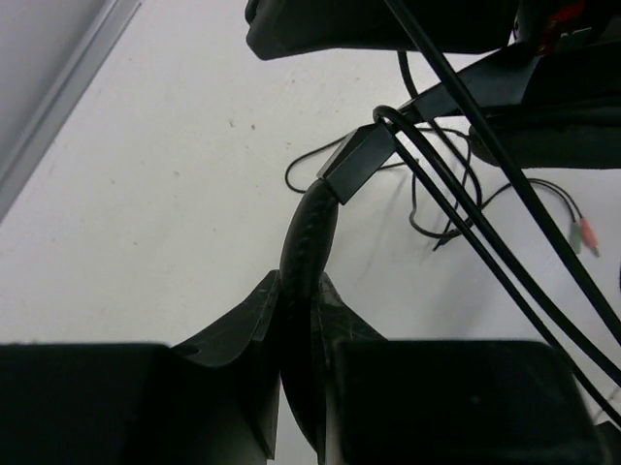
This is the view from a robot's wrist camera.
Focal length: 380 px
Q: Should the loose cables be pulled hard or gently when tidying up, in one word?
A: Gently
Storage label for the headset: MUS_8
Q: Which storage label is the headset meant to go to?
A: The headset is meant to go to MUS_8.
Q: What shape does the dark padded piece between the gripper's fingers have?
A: It is long and gently curved, like part of an arc.
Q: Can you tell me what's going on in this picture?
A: A black gripper is closed around a curved black padded piece that looks like part of a headset, with black cables lying over a white surface.
Q: am i right that the padded headband @ 309,242 is further from camera than the spot at 169,108
Reply YES or NO.
A: NO
